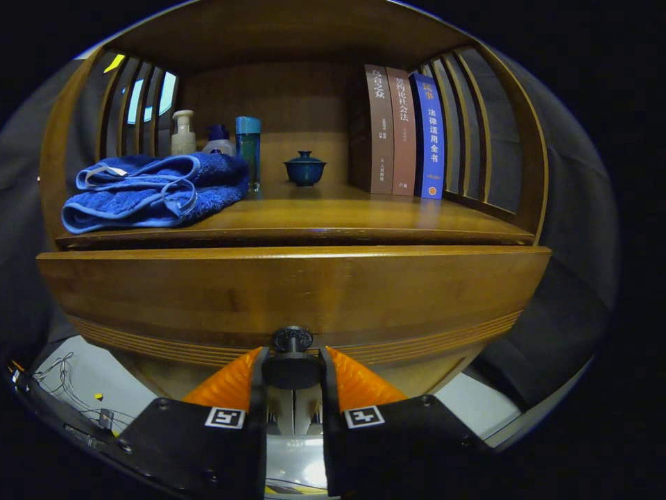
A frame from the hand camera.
Seen from the camera, the folded blue towel at <151, 192> lies at a depth of 5.1 inches.
Between the countertop at <331, 212> and the small white bottle at <220, 142>, the one that comes first in depth is the countertop.
The scene depth at the dark lidded cup at <304, 169> is 13.3 inches.
Along the camera's viewing axis, the pump bottle at <183, 134> is 10.5 inches out.
Relative to the camera, the teal tumbler at <249, 150> sits at a depth of 11.7 inches.
Looking through the camera, the surface at <249, 153> is about 11.8 inches away.
In camera coordinates, the surface at <384, 111> has a depth of 10.7 inches.
